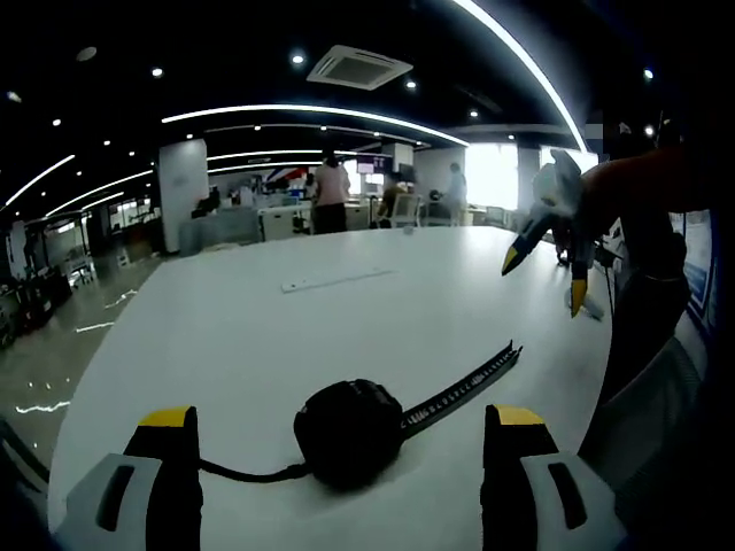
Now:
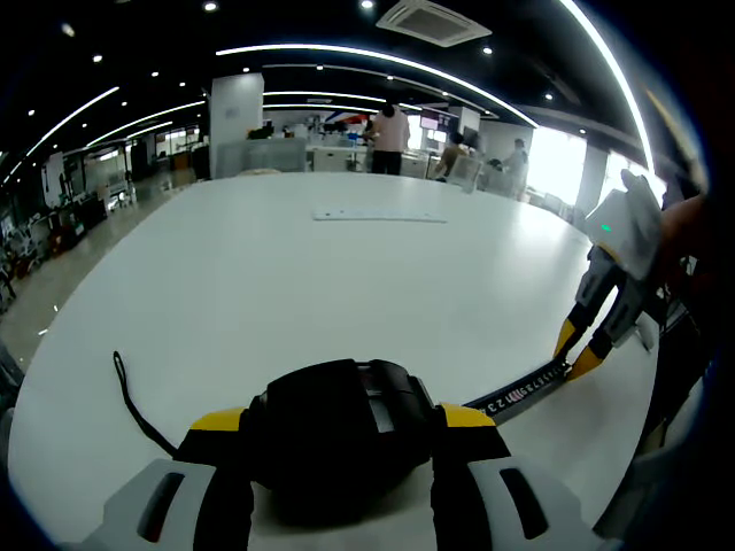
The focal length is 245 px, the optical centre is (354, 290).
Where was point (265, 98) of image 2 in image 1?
[209, 163]
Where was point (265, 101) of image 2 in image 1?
[209, 166]
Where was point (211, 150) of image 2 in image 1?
[164, 223]
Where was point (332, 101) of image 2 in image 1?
[271, 159]
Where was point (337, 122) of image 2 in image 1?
[278, 179]
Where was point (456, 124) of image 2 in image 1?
[391, 163]
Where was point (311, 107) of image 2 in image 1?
[252, 167]
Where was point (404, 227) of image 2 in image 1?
[360, 285]
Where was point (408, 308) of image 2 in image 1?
[376, 352]
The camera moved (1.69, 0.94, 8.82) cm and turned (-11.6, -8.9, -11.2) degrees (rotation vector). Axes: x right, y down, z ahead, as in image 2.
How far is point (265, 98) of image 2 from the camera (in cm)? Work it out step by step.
Same point in image 1: (209, 163)
Lens distortion: too large to triangulate
Depth ≈ 436.7 cm
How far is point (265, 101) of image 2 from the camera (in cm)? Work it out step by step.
Same point in image 1: (209, 166)
Lens distortion: too large to triangulate
Depth ≈ 443.9 cm
